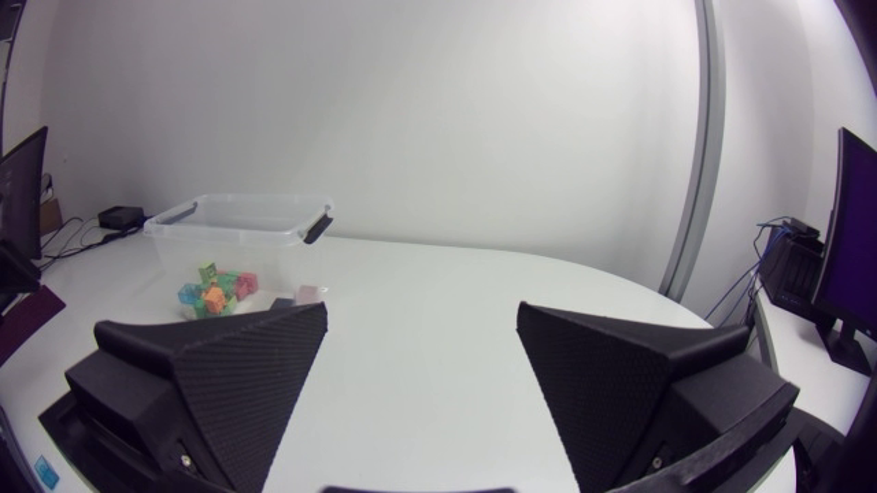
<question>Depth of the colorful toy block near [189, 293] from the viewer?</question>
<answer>37.8 centimeters</answer>
